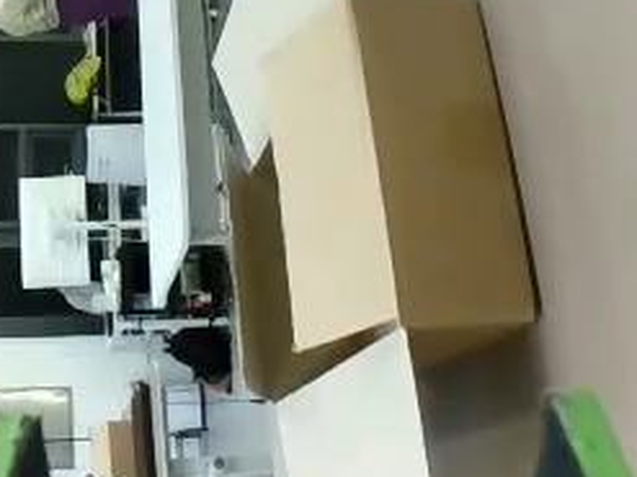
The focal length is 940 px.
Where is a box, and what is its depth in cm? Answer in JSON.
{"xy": [401, 220], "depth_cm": 59.0}
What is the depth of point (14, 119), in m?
6.683
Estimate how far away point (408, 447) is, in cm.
56.9
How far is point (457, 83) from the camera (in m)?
0.641
